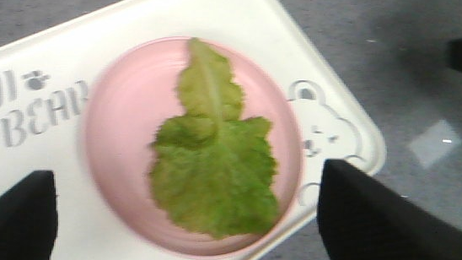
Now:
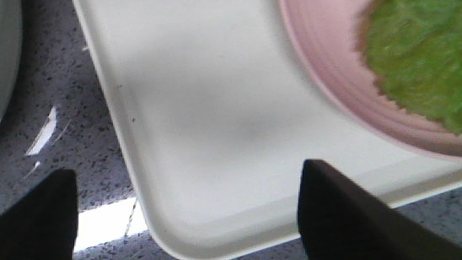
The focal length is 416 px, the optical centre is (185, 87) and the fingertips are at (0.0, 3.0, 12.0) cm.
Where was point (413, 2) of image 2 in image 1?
[172, 160]
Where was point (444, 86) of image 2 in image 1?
[205, 208]
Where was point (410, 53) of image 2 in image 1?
[181, 192]
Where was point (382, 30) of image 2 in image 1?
[159, 181]
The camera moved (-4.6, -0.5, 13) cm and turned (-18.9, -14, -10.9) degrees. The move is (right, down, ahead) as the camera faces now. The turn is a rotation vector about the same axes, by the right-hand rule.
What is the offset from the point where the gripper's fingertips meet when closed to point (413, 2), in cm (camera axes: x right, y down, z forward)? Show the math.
In image 1: (172, 160)
Lens distortion: small
Corrected for the turn = (172, 160) rotated by (18.9, 14, 10.9) degrees = (275, 28)
Parallax in x = 275 - 413 = -138 px
Pixels from centre = 275 - 185 = 90 px
Depth = (focal length * move right - pixels from centre * move ahead) / parallax = (416 * (-4.6) - 90 * 13) / (-138) = (-1913.6 - 1170) / (-138) = -3083.6 / (-138) = 22.3 cm
Right of the camera = (x - centre x) * depth / focal length = (413 - 185) * 22.3 / 416 = 12.2 cm
Down from the camera = (y - centre y) * depth / focal length = (2 - 87) * 22.3 / 416 = -4.6 cm
Offset = (right, down, depth) - fingertips = (12.2, -4.6, 22.3) - (0.0, 3.0, 12.0) = (12.2, -7.6, 10.3) cm
Between the fingers? no
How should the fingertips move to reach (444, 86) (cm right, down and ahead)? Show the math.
In image 1: (205, 208)
Lens distortion: small
Corrected for the turn = (205, 208) rotated by (18.9, 14, 10.9) degrees = (297, 81)
Parallax in x = 297 - 444 = -147 px
Pixels from centre = 297 - 185 = 112 px
Depth = (focal length * move right - pixels from centre * move ahead) / parallax = (416 * (-4.6) - 112 * 13) / (-147) = (-1913.6 - 1456) / (-147) = -3369.6 / (-147) = 22.9 cm
Right of the camera: about 14.1 cm
Down from the camera: about 0.0 cm
Offset = (right, down, depth) - fingertips = (14.1, 0.0, 22.9) - (0.0, 3.0, 12.0) = (14.1, -3.0, 10.9) cm
Between the fingers? no
